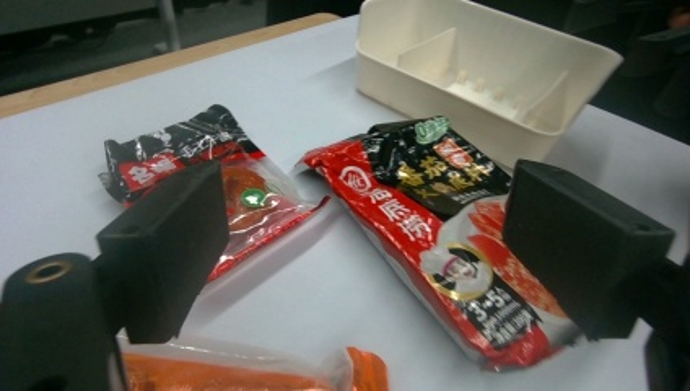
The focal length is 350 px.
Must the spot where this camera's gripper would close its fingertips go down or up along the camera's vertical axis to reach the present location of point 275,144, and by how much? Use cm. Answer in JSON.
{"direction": "up", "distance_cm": 4.3}

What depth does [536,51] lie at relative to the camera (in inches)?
15.00

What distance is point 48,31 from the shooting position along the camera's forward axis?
1633mm

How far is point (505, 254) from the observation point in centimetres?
21.2

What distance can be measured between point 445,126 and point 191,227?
0.29 m

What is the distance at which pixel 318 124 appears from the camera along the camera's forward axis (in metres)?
0.36

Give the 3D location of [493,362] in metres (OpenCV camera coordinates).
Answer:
(0.074, 0.083, 0.174)

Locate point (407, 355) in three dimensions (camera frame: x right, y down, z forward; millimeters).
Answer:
(36, 92, 203)

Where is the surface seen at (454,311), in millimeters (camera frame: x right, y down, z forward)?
(59, 63, 190)

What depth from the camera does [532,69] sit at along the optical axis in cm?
39.1

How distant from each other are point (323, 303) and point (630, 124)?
457 mm

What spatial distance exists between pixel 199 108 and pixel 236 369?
25.8 cm

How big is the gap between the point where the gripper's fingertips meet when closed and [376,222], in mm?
128

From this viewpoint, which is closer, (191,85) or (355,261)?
(355,261)

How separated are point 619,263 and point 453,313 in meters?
0.14

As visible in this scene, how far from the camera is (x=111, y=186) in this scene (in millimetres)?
243

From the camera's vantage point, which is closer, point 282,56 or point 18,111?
point 18,111

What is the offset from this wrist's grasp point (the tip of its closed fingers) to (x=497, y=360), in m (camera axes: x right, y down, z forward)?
(0.071, 0.086, 0.066)

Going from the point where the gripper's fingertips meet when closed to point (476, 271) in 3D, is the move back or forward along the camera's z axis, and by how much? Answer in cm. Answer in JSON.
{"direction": "forward", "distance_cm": 9.6}

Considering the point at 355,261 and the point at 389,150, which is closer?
the point at 355,261

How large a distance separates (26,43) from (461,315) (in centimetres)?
220.4

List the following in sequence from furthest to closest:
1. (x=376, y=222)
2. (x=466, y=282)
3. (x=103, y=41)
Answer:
(x=103, y=41) → (x=376, y=222) → (x=466, y=282)

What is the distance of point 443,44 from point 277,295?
345 mm

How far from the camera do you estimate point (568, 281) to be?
0.08 metres

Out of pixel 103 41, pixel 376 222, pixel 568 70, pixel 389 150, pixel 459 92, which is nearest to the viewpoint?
pixel 376 222

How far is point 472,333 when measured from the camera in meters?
0.18

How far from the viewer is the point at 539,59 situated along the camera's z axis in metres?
0.38
